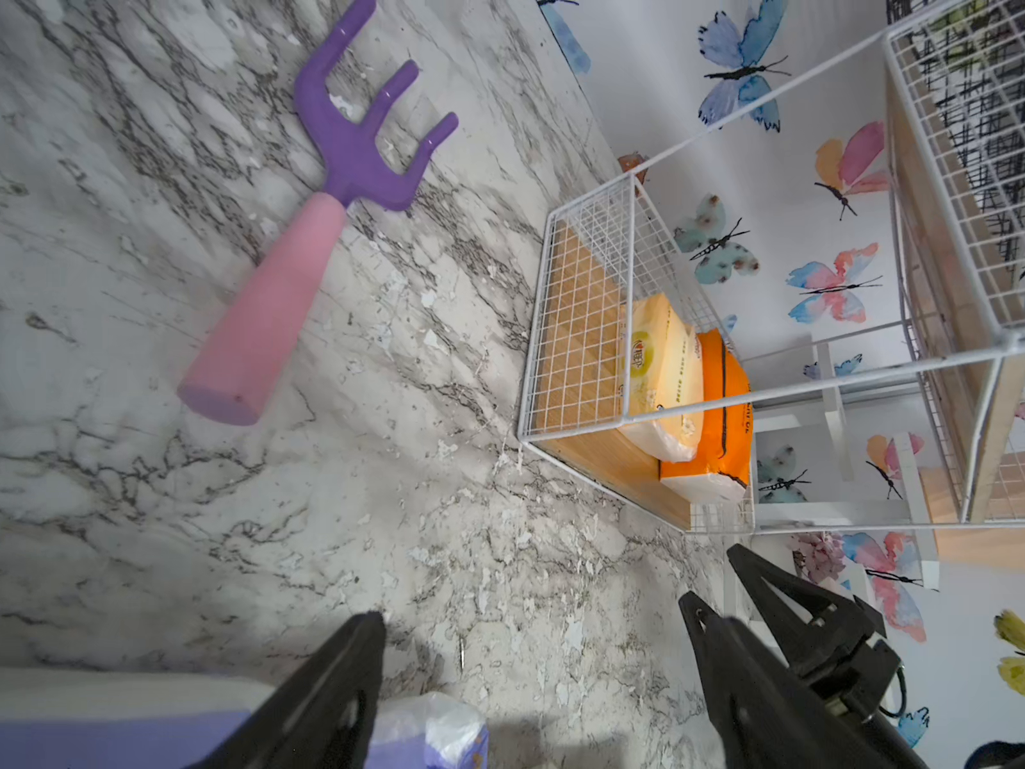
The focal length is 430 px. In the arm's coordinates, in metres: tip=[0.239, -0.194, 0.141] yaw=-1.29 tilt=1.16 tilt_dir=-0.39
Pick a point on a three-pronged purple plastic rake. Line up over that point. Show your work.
Three-pronged purple plastic rake: at (228, 382)
Spot straight below the gripper: (270, 601)
Error right in the image ≈ -0.037 m
Error up in the image ≈ 0.068 m
Image right, in the arm's axes = (cos(yaw), sin(yaw)) = (cos(-1.29), sin(-1.29)) = (0.277, -0.961)
Image up, in the arm's axes = (-sin(yaw), cos(yaw)) = (0.961, 0.277)
Move = error right · image right + error up · image up = -0.037 · (0.277, -0.961) + 0.068 · (0.961, 0.277) = (0.055, 0.054) m
Goal = tip + move = (0.239, -0.194) + (0.055, 0.054) = (0.294, -0.140) m
Distance to move = √(0.055² + 0.054²) = 0.077 m
Lined up before moving (within 0.02 m)? 0.077 ≥ 0.02, so no
